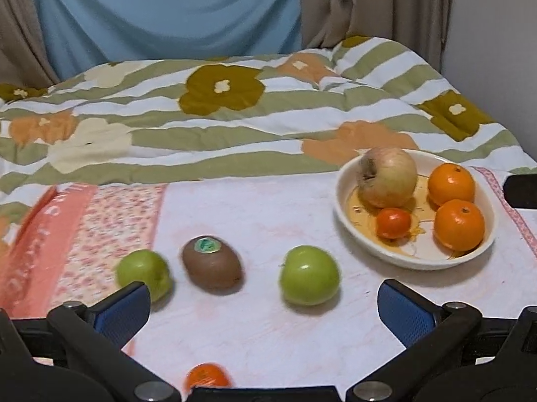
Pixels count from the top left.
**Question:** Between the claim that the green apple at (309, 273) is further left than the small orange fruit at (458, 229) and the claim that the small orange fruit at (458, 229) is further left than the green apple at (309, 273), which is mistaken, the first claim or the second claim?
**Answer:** The second claim.

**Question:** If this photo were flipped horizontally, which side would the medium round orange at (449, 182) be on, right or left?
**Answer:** Left.

